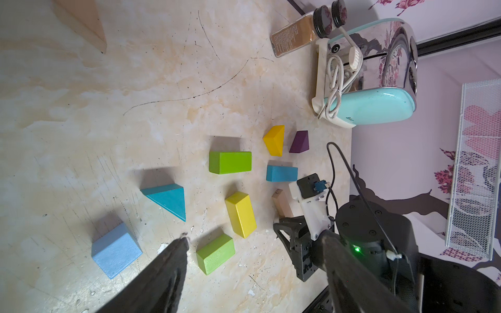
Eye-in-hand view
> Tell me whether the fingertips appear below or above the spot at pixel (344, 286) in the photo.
above
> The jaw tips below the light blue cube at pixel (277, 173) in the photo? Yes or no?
yes
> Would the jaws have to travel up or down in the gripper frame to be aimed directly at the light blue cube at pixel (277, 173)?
down
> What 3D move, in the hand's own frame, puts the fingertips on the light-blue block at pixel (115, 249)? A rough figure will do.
13 centimeters to the left; 7 centimeters down; 5 centimeters forward
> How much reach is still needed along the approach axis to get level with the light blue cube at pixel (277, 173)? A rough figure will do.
23 centimeters
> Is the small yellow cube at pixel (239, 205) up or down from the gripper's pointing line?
down
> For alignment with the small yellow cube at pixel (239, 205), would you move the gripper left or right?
left
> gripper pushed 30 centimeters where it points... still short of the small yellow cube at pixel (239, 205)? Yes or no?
no
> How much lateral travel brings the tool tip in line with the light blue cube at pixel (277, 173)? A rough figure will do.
5 centimeters to the right
